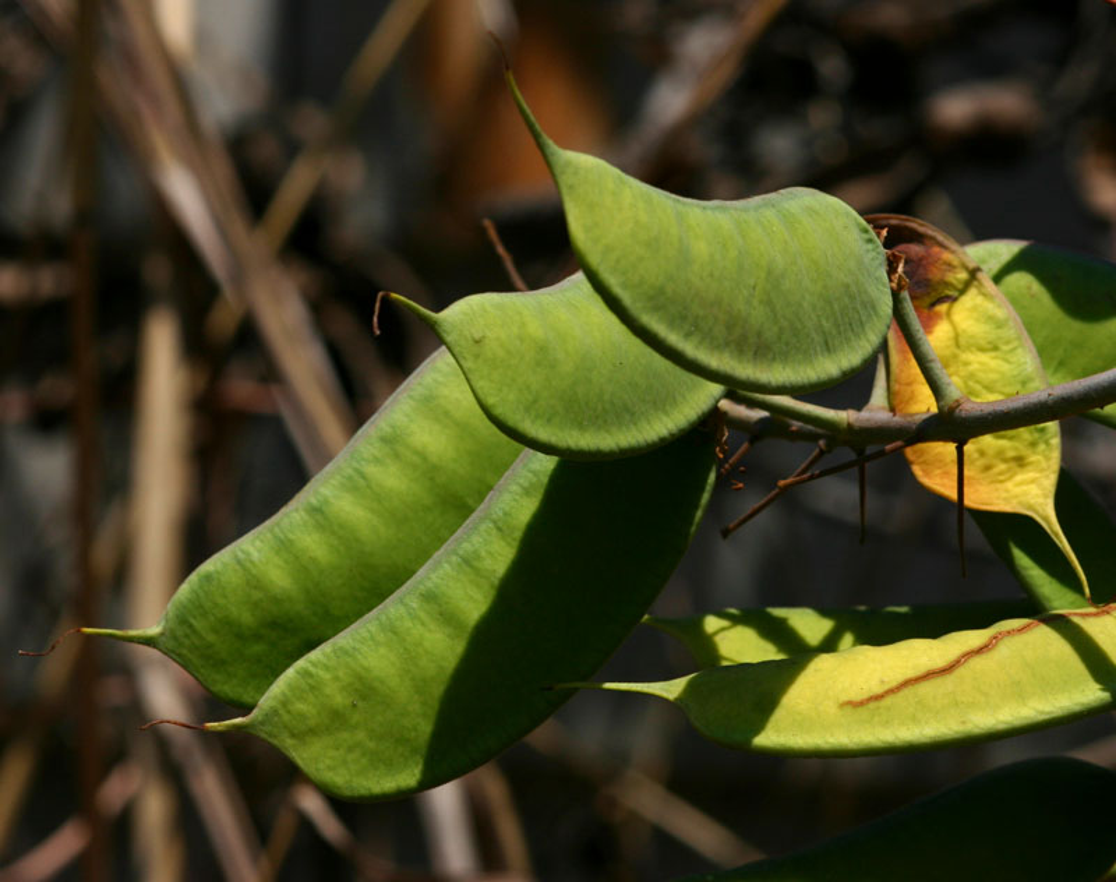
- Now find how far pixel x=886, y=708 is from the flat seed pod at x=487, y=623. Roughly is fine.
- 6 centimeters.
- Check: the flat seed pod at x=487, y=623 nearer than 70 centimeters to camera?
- Yep.
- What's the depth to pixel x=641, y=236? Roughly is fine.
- 26 centimeters.
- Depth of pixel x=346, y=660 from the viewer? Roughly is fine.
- 30 centimeters.
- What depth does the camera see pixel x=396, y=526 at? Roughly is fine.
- 32 centimeters.
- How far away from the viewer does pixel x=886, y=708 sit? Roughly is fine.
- 29 centimeters.
